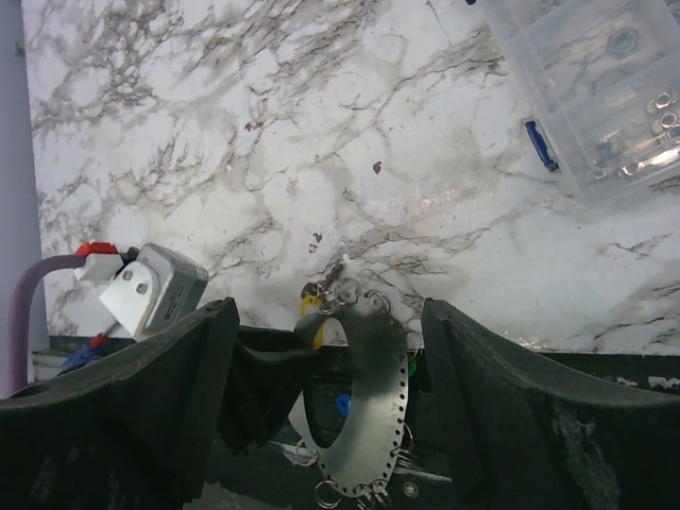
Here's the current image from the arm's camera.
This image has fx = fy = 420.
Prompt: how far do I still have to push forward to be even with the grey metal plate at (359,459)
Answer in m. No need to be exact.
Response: 0.01 metres.

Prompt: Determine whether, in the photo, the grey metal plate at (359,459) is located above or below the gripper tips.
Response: Below.

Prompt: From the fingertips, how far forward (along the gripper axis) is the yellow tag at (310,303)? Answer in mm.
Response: 124 millimetres.

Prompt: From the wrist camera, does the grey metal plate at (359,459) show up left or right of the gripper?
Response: Right.

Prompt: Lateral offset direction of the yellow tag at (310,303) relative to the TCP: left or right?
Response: Left.

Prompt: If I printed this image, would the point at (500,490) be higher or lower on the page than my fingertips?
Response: Lower.

